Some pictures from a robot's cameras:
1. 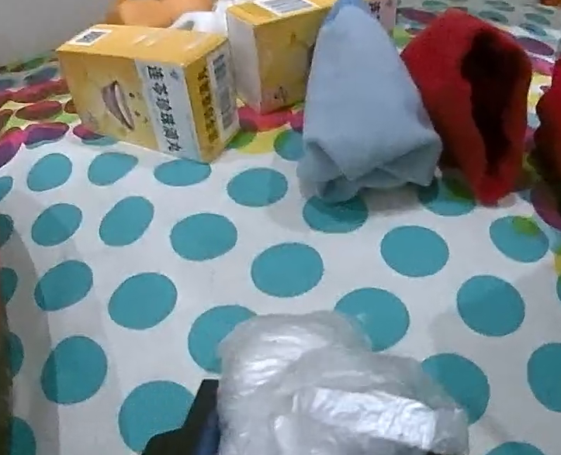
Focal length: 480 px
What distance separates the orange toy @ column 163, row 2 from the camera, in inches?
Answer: About 10.5 in.
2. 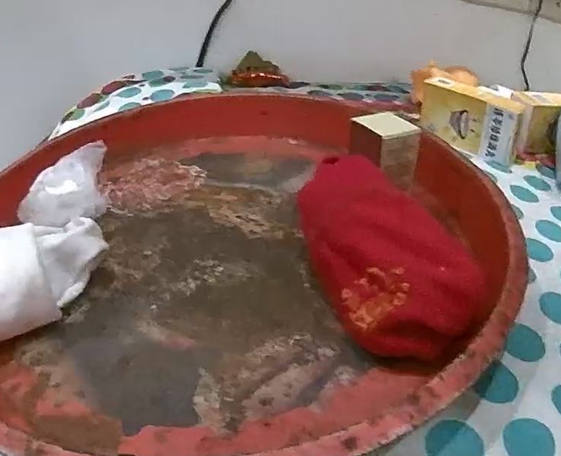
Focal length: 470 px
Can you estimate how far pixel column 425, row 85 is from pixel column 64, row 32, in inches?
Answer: Roughly 16.4 in in a straight line.
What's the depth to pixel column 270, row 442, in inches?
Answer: It's about 6.3 in away.
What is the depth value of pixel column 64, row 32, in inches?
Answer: Roughly 19.6 in from the viewpoint.
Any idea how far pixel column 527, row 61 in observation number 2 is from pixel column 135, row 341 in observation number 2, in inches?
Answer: My estimate is 21.3 in.
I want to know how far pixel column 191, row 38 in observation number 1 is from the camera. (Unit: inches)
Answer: It's roughly 7.5 in from the lens.
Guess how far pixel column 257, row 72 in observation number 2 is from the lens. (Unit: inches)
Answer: Estimated at 20.1 in.
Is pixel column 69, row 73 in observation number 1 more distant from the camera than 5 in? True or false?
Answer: true
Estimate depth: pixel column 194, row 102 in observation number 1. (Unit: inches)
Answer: The camera is 7.4 in from pixel column 194, row 102 in observation number 1.
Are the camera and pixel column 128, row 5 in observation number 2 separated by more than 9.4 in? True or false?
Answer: true
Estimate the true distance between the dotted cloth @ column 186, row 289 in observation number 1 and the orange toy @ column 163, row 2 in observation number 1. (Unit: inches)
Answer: The distance is about 7.8 in.
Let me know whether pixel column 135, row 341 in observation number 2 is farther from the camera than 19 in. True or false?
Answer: false
